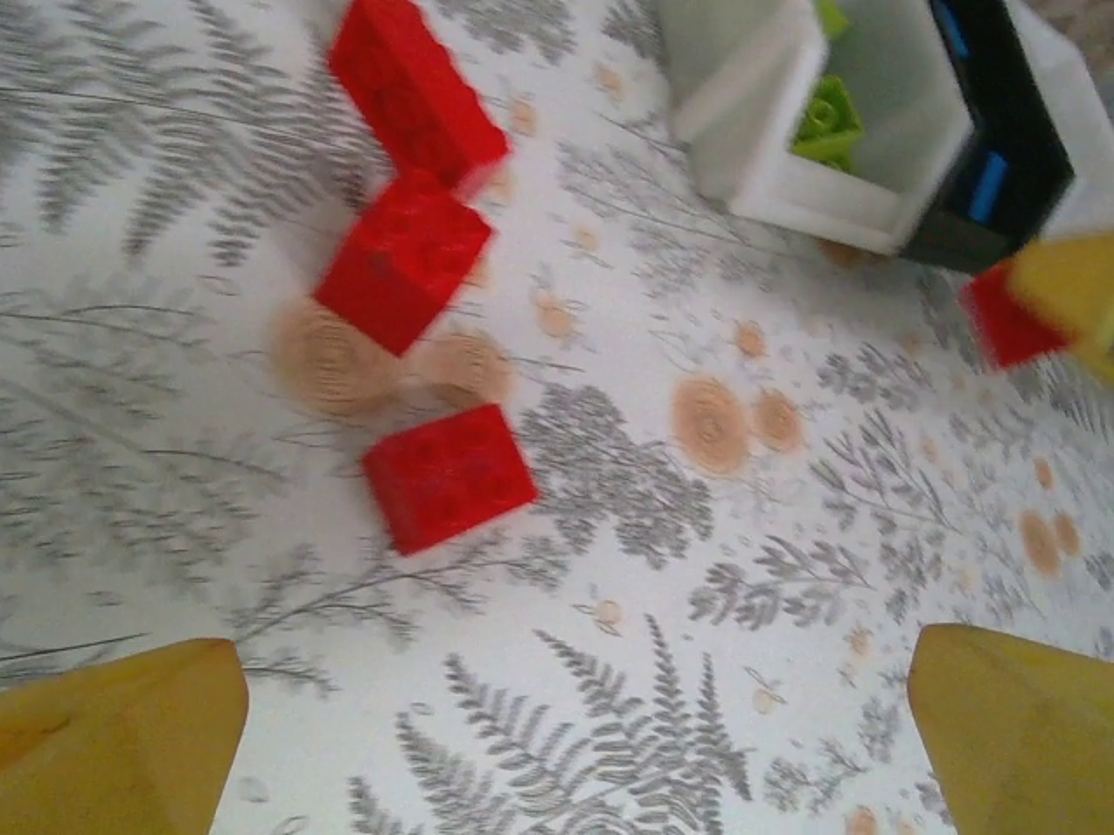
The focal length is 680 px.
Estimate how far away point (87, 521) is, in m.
0.153
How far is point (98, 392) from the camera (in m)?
0.162
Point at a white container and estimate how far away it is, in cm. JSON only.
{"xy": [749, 60], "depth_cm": 27.7}
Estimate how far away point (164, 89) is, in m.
0.193
